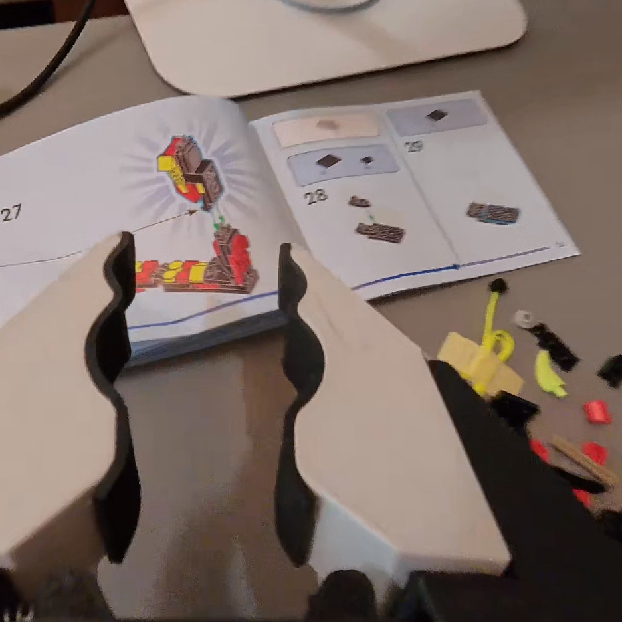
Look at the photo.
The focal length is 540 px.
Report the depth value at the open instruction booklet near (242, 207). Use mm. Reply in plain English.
That's 200 millimetres.
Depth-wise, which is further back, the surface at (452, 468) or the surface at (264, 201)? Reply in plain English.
I think the surface at (264, 201).
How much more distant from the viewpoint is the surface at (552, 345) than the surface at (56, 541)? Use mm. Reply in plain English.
186 millimetres, approximately.
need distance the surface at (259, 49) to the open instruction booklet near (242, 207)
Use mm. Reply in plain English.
Around 118 millimetres, point to point.
